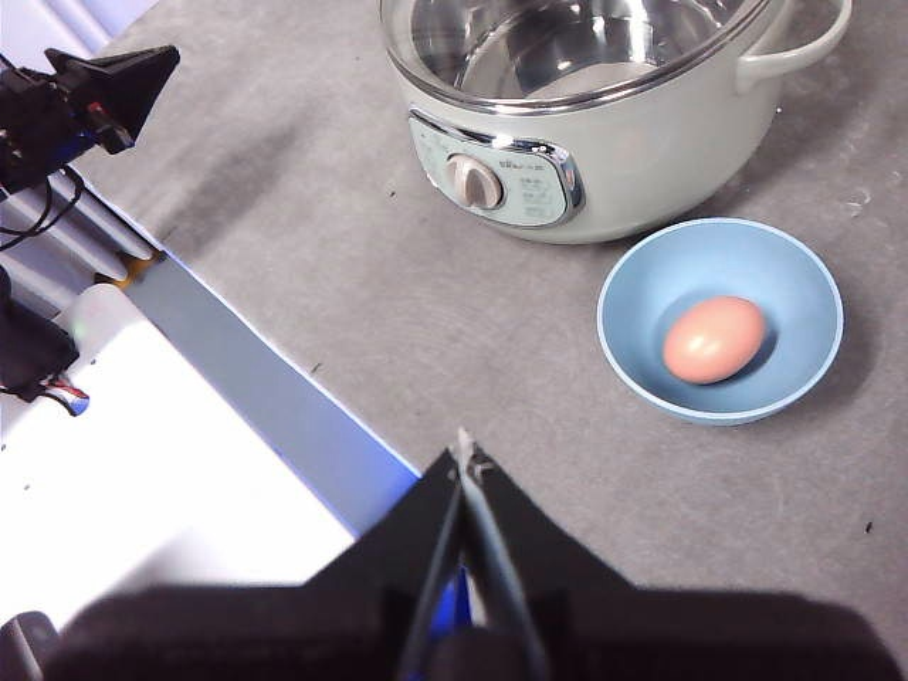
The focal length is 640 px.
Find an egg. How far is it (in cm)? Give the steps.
Pixel: (712, 338)
Opposite edges: (677, 377), (751, 302)
Size in the image = √((751 - 677)² + (377 - 302)²) = 105 px
Actual size ≈ 5.7 cm
Distance = focal length × actual size / size in the image = 640 × 5.7 / 105 = 34.7 cm
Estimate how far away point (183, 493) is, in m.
0.443
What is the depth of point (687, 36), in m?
0.441
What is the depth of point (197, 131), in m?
0.625
